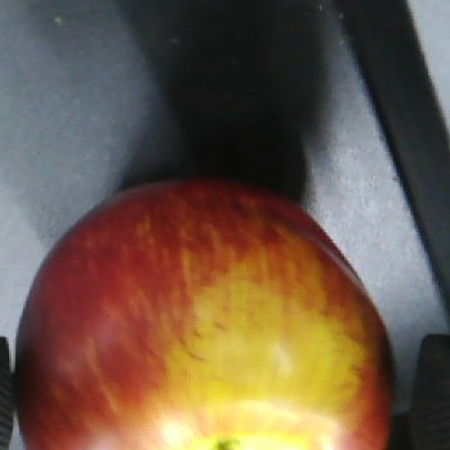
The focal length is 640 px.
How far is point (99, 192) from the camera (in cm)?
16.7
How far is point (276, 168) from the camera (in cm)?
16.4
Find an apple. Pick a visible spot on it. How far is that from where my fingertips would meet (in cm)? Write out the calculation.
Where the fingertips would meet: at (211, 387), depth ~ 12.0 cm
Apple: at (205, 390), depth ~ 10.2 cm
Forward = object depth - fingertip depth = 10.2 - 12.0 = -1.8 cm
Right of the fingertips ~ -0.1 cm
Down from the fingertips ~ -0.4 cm
Distance = sqrt(forward**2 + right**2 + down**2) = sqrt((-1.8)**2 + (-0.1)**2 + (-0.4)**2) = 1.8 cm
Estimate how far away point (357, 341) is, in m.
0.11
